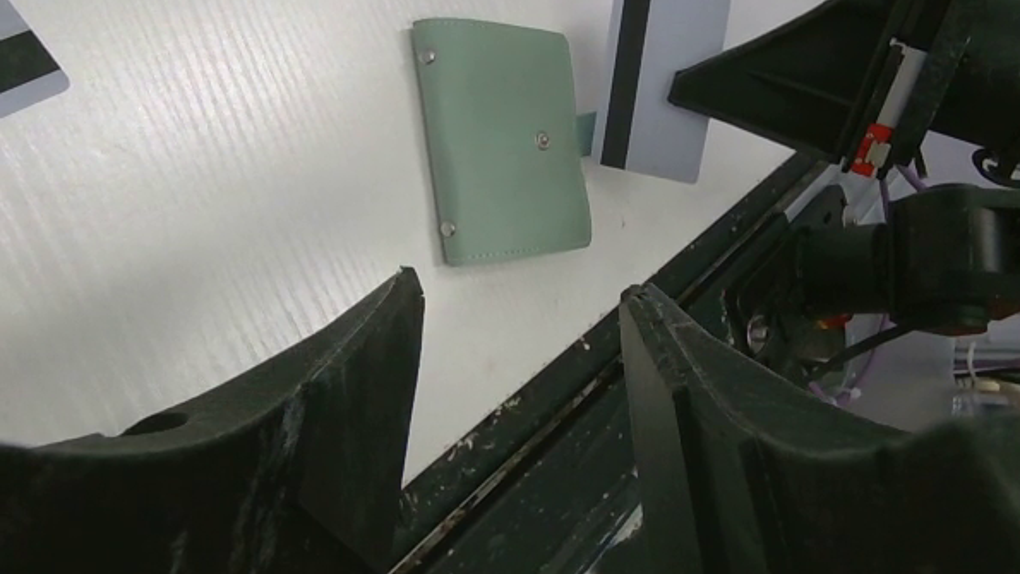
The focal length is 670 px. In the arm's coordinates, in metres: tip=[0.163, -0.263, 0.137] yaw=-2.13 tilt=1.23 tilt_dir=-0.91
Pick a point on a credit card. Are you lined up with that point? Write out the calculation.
Credit card: at (660, 83)
Where the gripper would land, going straight down: (294, 319)
Offset right in the picture ≈ 0.135 m
Offset up in the picture ≈ 0.109 m
Picture right, in the arm's axes = (cos(yaw), sin(yaw)) = (cos(-2.13), sin(-2.13)) = (-0.531, -0.848)
Picture up, in the arm's axes = (-sin(yaw), cos(yaw)) = (0.848, -0.531)
Move = offset right × picture right + offset up × picture up = 0.135 × (-0.531, -0.848) + 0.109 × (0.848, -0.531) = (0.021, -0.172) m
Target = tip + move = (0.163, -0.263) + (0.021, -0.172) = (0.184, -0.435) m
Length of the move = √(0.021² + (-0.172)²) = 0.173 m
Lined up (within 0.02 m)? 0.173 ≥ 0.02, so no
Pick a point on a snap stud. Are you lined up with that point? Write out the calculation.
Snap stud: at (544, 141)
Where the gripper would land, going straight down: (294, 319)
Offset right in the picture ≈ 0.099 m
Offset up in the picture ≈ 0.082 m
Picture right, in the arm's axes = (cos(yaw), sin(yaw)) = (cos(-2.13), sin(-2.13)) = (-0.531, -0.848)
Picture up, in the arm's axes = (-sin(yaw), cos(yaw)) = (0.848, -0.531)
Move = offset right × picture right + offset up × picture up = 0.099 × (-0.531, -0.848) + 0.082 × (0.848, -0.531) = (0.017, -0.127) m
Target = tip + move = (0.163, -0.263) + (0.017, -0.127) = (0.180, -0.390) m
Length of the move = √(0.017² + (-0.127)²) = 0.128 m
Lined up (within 0.02 m)? 0.128 ≥ 0.02, so no
